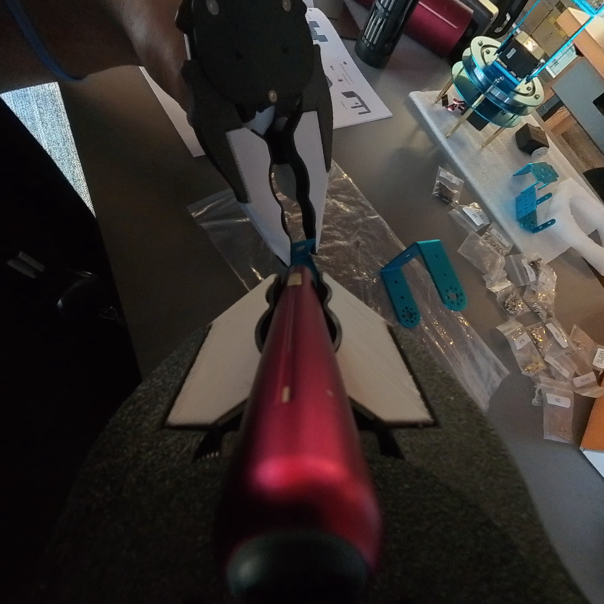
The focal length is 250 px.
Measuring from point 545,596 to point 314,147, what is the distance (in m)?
0.212

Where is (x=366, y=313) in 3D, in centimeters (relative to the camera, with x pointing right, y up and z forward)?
(2.6, -0.4, 10.1)

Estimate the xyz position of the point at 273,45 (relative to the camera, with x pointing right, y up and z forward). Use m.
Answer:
(-0.016, 0.145, 0.143)

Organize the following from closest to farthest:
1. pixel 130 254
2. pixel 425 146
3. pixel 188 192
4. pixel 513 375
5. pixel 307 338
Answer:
1. pixel 307 338
2. pixel 130 254
3. pixel 188 192
4. pixel 513 375
5. pixel 425 146

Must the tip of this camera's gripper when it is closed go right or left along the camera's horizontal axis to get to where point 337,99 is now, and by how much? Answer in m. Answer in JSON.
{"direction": "right", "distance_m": 0.047}

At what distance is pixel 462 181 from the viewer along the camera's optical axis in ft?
1.129

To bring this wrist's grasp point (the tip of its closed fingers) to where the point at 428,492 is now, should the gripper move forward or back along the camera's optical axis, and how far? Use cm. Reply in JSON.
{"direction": "back", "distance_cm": 10.5}

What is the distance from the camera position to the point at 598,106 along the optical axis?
85.0cm

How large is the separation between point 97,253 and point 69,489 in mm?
150

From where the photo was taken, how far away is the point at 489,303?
0.292 metres

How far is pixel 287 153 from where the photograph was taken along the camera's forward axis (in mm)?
183

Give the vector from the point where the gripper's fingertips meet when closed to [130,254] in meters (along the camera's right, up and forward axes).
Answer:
(-0.132, 0.021, 0.044)

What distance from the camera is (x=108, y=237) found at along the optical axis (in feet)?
0.639

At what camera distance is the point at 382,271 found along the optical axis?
10.21 inches

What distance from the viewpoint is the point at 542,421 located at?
258mm

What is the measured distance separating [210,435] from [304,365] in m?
0.030

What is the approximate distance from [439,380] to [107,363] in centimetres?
19.5

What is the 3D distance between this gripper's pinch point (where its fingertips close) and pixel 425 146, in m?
0.335

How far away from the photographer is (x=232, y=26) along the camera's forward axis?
131mm

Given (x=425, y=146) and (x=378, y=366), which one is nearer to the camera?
(x=378, y=366)

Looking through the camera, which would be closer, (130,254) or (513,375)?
(130,254)

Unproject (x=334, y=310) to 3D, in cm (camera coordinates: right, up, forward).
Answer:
(1.3, -0.3, 10.3)

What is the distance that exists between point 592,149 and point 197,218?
3.726m

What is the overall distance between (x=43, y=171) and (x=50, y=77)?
7.8 cm

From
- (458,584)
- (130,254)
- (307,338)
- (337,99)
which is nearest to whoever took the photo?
(458,584)

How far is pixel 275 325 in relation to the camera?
8.1 centimetres

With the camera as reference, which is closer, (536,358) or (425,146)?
(536,358)
